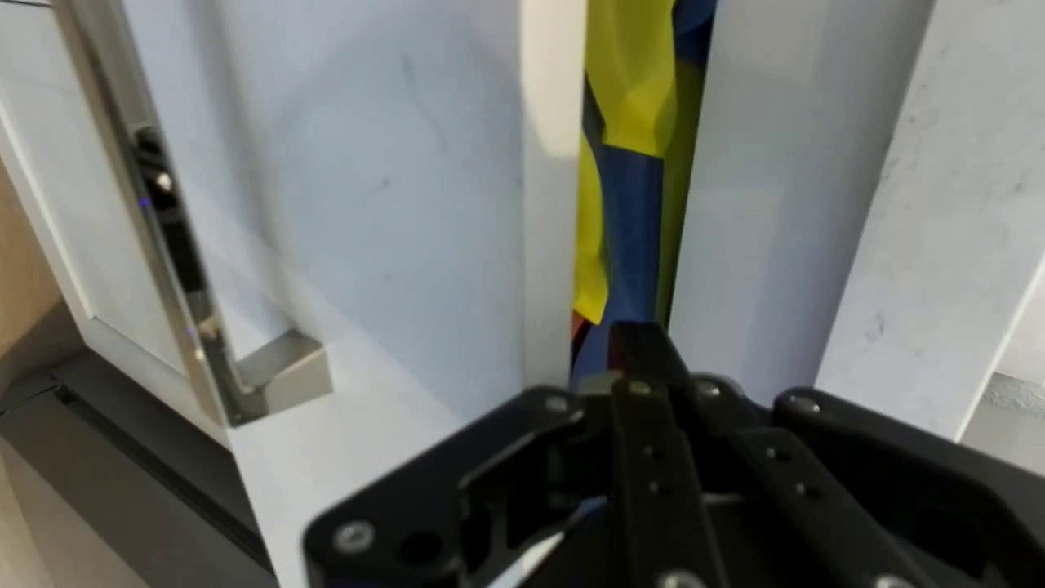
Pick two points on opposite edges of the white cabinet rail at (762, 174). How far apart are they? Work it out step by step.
Actual size ≈ 5.3 cm
Endpoints: (696, 154), (868, 208)
Apparent size = √((868 - 696)² + (208 - 154)²) = 180 px
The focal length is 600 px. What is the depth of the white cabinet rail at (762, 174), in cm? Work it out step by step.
Distance from the camera = focal length · actual size / apparent size = 600 · 5.3 / 180 = 17.7 cm
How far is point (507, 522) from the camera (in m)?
0.113
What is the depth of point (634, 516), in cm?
8.1
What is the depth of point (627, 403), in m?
0.120
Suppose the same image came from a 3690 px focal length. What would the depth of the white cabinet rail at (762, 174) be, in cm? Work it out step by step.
Distance from the camera = focal length · actual size / apparent size = 3690 · 5.3 / 180 = 108.7 cm
